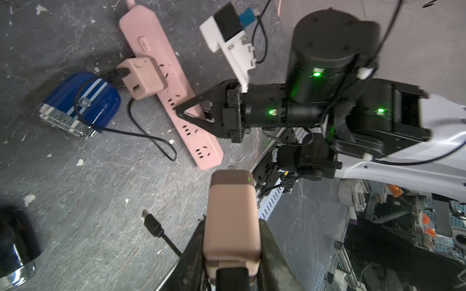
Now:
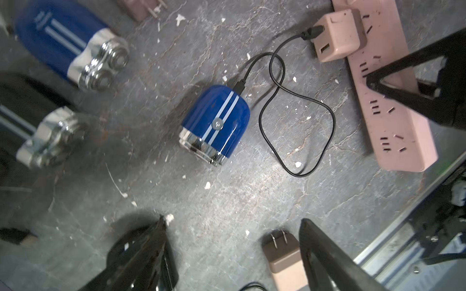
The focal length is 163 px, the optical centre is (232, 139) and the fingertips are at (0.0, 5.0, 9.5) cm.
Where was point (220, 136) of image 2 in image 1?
[87, 112]
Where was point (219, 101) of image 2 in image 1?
[86, 84]
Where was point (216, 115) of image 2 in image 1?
[83, 95]
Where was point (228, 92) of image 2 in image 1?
[96, 78]
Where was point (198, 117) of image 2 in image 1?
[63, 95]
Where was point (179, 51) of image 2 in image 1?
[41, 38]
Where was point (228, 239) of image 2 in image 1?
[106, 209]
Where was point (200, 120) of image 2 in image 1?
[66, 97]
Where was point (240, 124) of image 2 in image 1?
[110, 105]
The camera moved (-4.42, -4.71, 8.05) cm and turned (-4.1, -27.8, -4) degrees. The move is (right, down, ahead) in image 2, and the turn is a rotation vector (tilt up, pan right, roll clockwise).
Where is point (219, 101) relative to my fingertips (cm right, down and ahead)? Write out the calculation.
In image 1: (86, 84)
Lens distortion: small
Corrected for the turn = (86, 84) rotated by (4.1, 27.8, 4) degrees = (193, 79)
Parallax in x = 193 - 219 = -26 px
Pixels from centre = 193 - 232 = -39 px
Depth = (focal length * move right - pixels from centre * move ahead) / parallax = (163 * (-4.42) - (-39) * 8.05) / (-26) = (-720.46 - (-313.95)) / (-26) = -406.51 / (-26) = 15.6 cm
Right of the camera ≈ -1.2 cm
Down from the camera ≈ -3.3 cm
From the fingertips = (right, down, depth) - fingertips = (-1.2, -3.3, 15.6) - (0.0, 5.0, 9.5) = (-1.2, -8.3, 6.1) cm
Is that point where the fingertips would close? no
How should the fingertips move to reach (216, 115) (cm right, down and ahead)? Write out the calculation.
In image 1: (83, 95)
Lens distortion: small, but non-square pixels can throw off triangulation
Estimated depth ≈ 14.8 cm
Right of the camera ≈ -1.4 cm
Down from the camera ≈ -2.0 cm
From the fingertips = (right, down, depth) - fingertips = (-1.4, -2.0, 14.8) - (0.0, 5.0, 9.5) = (-1.4, -7.0, 5.3) cm
Is that point where the fingertips would close? no
